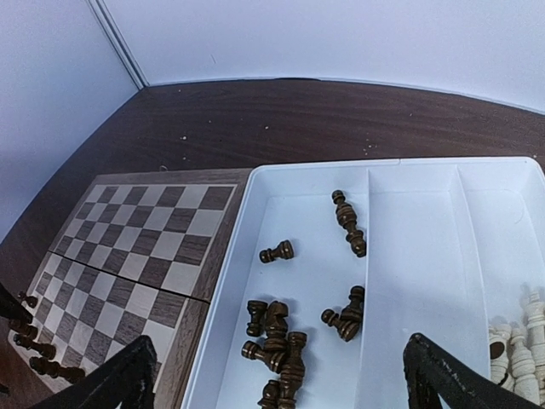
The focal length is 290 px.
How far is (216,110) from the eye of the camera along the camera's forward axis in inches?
18.09

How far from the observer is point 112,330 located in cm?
21.2

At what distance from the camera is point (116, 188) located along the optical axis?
1.159 feet

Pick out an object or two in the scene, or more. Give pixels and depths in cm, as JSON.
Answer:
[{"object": "white tray", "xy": [426, 256], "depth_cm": 20.5}]

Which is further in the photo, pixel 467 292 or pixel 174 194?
pixel 174 194

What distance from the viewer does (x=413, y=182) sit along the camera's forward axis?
0.778 feet

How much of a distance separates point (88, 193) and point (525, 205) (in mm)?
536

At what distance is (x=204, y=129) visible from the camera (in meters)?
0.427

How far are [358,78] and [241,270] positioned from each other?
360 millimetres

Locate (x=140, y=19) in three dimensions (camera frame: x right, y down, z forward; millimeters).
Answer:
(-323, -432, 537)

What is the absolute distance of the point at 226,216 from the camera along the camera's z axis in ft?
0.862

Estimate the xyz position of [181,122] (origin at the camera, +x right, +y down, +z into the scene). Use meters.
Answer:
(-0.163, -0.137, 0.467)

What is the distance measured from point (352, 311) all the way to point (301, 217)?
4.03 inches

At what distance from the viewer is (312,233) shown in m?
0.249

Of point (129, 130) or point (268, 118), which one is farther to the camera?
point (129, 130)

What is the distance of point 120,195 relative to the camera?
33.8cm

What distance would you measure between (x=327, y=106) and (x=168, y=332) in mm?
330

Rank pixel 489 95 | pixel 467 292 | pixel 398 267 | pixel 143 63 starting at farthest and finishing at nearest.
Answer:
pixel 143 63
pixel 489 95
pixel 398 267
pixel 467 292
